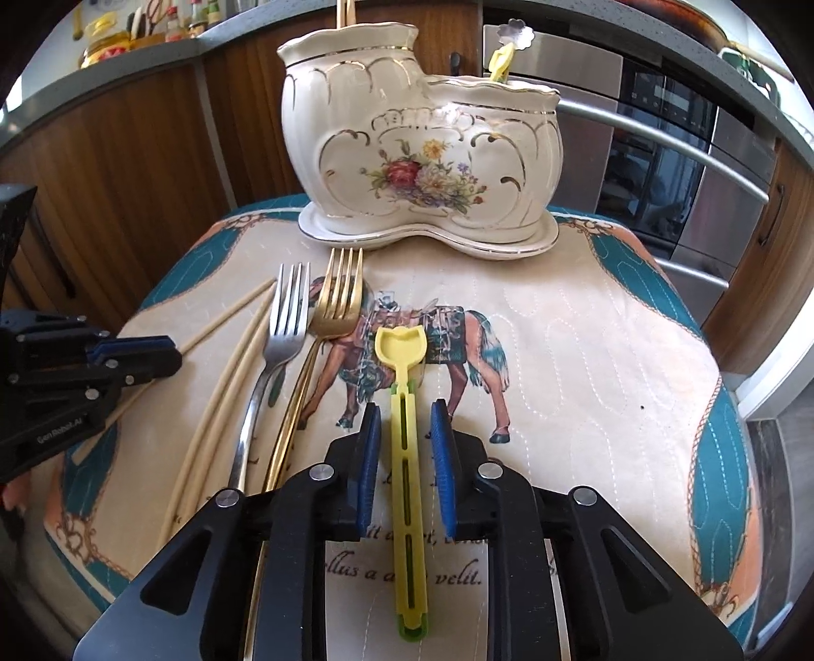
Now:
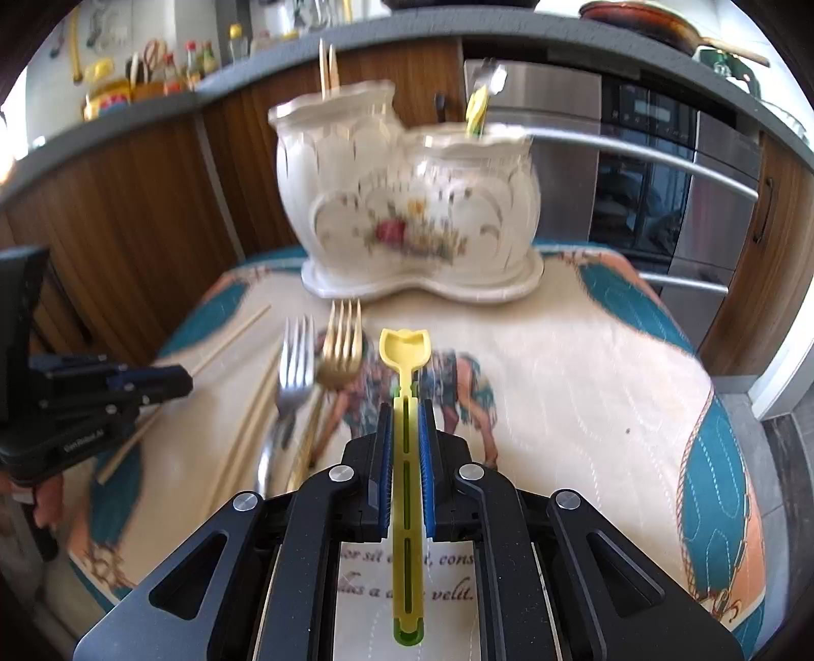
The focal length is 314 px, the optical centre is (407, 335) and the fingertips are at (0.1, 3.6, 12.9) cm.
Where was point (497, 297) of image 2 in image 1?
[511, 253]
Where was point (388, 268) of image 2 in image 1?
[396, 214]
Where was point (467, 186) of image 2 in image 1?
[491, 131]
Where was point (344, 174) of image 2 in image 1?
[357, 110]
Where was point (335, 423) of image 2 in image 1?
[329, 378]
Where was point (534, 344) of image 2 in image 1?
[547, 306]
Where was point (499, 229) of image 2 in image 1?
[521, 179]
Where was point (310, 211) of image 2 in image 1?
[315, 148]
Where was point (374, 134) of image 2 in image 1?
[392, 72]
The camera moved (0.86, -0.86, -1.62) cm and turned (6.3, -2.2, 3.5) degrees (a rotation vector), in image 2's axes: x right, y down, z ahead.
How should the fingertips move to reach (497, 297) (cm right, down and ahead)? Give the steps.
In image 1: (511, 253)
Lens distortion: too large to triangulate
Depth by eye ≈ 19.3 cm
Right of the camera ≈ 5.7 cm
Down from the camera ≈ -2.4 cm
From the fingertips = (right, down, depth) - fingertips = (5.7, -2.4, 19.3) - (0.1, 3.6, 12.9) = (5.6, -6.0, 6.4) cm
If I closed now, would that point be between the fingertips? no
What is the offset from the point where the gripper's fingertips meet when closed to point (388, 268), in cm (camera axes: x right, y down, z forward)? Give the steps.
In image 1: (396, 214)
Lens distortion: too large to triangulate
Depth by eye ≈ 21.1 cm
Right of the camera = (x - centre x) * depth / focal length = (388 - 407) * 21.1 / 314 = -1.3 cm
Down from the camera = (y - centre y) * depth / focal length = (268 - 335) * 21.1 / 314 = -4.5 cm
From the fingertips = (right, down, depth) - fingertips = (-1.3, -4.5, 21.1) - (0.1, 3.6, 12.9) = (-1.4, -8.1, 8.2) cm
If I closed now, would that point be between the fingertips? no
